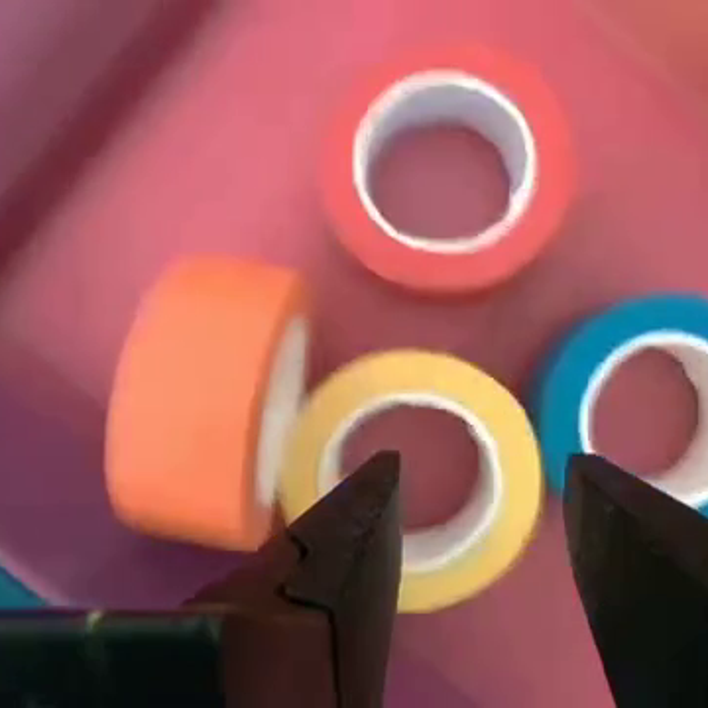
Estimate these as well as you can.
Sweeping your eyes across this photo in one direction, from which side, left or right, should you start so that the red roll at column 445, row 166 is seen before the blue roll at column 665, row 410?
1: left 2: right
1
If this photo were rotated 180 degrees, which side would the orange roll at column 189, row 396 be on, right or left?
1: left 2: right
2
Taking x to grow rightward, would the offset dx = x_centre - x_object for the blue roll at column 665, row 410 be positive or negative?
1: positive 2: negative
2
Always grabbing the leftmost remaining item in view, which of the red roll at column 445, row 166 or the orange roll at column 189, row 396 gets picked second?
1: the orange roll 2: the red roll
2
